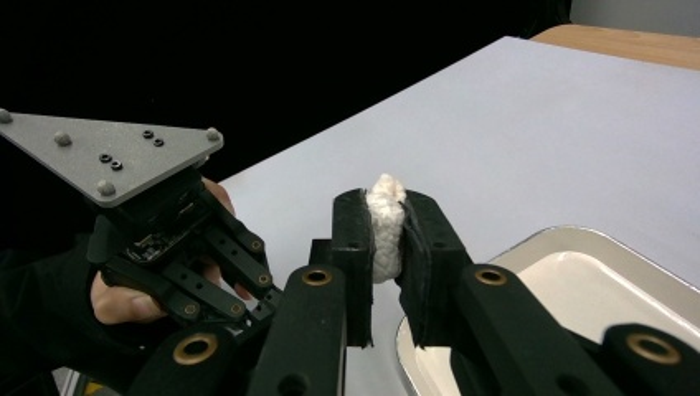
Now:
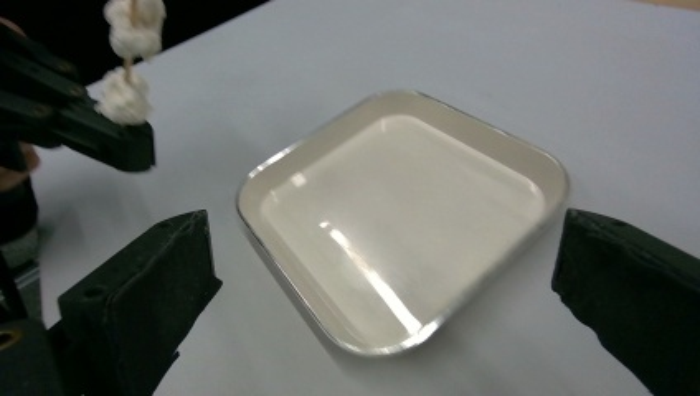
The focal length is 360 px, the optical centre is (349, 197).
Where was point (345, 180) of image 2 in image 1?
hidden
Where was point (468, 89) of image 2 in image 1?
[668, 226]
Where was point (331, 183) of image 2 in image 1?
hidden
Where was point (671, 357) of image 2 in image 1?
on the gripper
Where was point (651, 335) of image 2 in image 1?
on the gripper
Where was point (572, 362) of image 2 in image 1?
out of view
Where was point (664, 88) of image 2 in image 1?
out of view
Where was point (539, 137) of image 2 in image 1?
out of view
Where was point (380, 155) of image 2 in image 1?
[555, 305]
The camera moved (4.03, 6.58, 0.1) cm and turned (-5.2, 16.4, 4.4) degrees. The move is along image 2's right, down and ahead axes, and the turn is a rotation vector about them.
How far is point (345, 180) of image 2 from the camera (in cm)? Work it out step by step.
In image 1: hidden, so can't triangulate
Depth ≈ 23.8 cm
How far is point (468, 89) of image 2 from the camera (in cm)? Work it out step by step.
In image 1: (668, 226)
Lens distortion: small
With the camera's turn undone = (668, 226) rotated by (5.2, -16.4, -4.4) degrees = (518, 174)
Shift in y = 174 - 89 = 85 px
Pixels from centre = 174 - 197 = -23 px
Depth = (focal length · move down - pixels from centre · move ahead) / shift = (360 · 6.58 - (-23) · 0.1) / 85 = (2368.8 - (-2.3)) / 85 = 2371.1 / 85 = 27.9 cm
